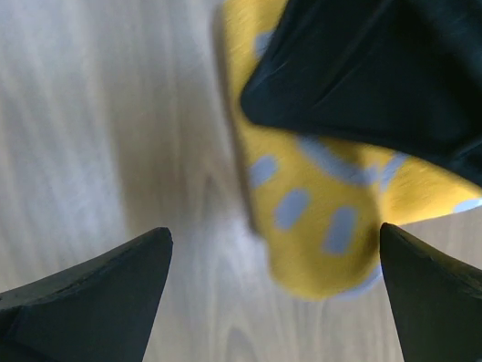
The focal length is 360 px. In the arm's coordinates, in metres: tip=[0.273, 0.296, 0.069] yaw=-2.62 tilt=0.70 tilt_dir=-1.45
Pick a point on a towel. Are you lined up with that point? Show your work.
Towel: pixel (312, 208)
Spot straight below the gripper: (269, 228)
Offset right in the picture ≈ 0.017 m
Offset up in the picture ≈ 0.010 m
Picture right, in the arm's axes = (cos(yaw), sin(yaw)) = (cos(-2.62), sin(-2.62)) = (-0.867, -0.498)
Picture up, in the arm's axes = (-sin(yaw), cos(yaw)) = (0.498, -0.867)
Move = offset right * picture right + offset up * picture up = 0.017 * (-0.867, -0.498) + 0.010 * (0.498, -0.867) = (-0.010, -0.017) m
New position = tip + move = (0.273, 0.296) + (-0.010, -0.017) = (0.263, 0.279) m
Length of the move = sqrt((-0.010)^2 + (-0.017)^2) = 0.01972 m
Lined up (within 0.02 m)? 0.01972 < 0.02, so yes
